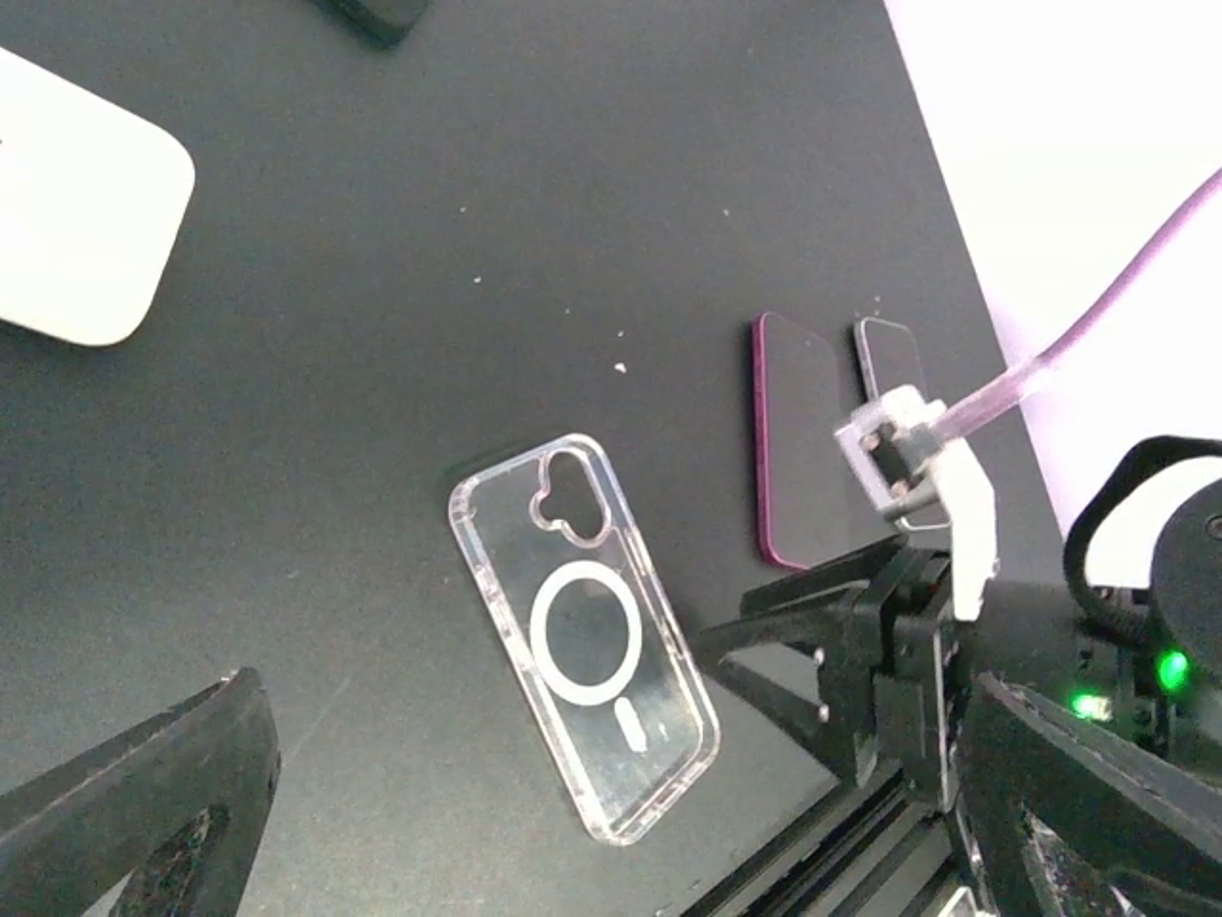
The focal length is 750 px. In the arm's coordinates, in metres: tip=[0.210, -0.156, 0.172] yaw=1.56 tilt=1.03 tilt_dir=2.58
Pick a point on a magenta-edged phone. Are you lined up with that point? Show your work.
Magenta-edged phone: pixel (799, 465)
Spot straight below the gripper: (237, 736)
Error right in the image ≈ 0.271 m
Error up in the image ≈ 0.153 m
Image right, in the arm's axes = (cos(yaw), sin(yaw)) = (cos(1.56), sin(1.56)) = (0.011, 1.000)
Image up, in the arm's axes = (-sin(yaw), cos(yaw)) = (-1.000, 0.011)
Move = error right × image right + error up × image up = 0.271 × (0.011, 1.000) + 0.153 × (-1.000, 0.011) = (-0.150, 0.273) m
Goal = tip + move = (0.210, -0.156) + (-0.150, 0.273) = (0.060, 0.117) m
Distance to move = √((-0.150)² + 0.273²) = 0.311 m
Lined up (within 0.02 m)? 0.311 ≥ 0.02, so no
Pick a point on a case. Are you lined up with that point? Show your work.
Case: pixel (583, 631)
Spot straight below the gripper: (237, 736)
Error right in the image ≈ 0.123 m
Error up in the image ≈ 0.043 m
Image right, in the arm's axes = (cos(yaw), sin(yaw)) = (cos(1.56), sin(1.56)) = (0.011, 1.000)
Image up, in the arm's axes = (-sin(yaw), cos(yaw)) = (-1.000, 0.011)
Move = error right × image right + error up × image up = 0.123 × (0.011, 1.000) + 0.043 × (-1.000, 0.011) = (-0.042, 0.123) m
Goal = tip + move = (0.210, -0.156) + (-0.042, 0.123) = (0.168, -0.033) m
Distance to move = √((-0.042)² + 0.123²) = 0.130 m
Lined up (within 0.02 m)? 0.130 ≥ 0.02, so no
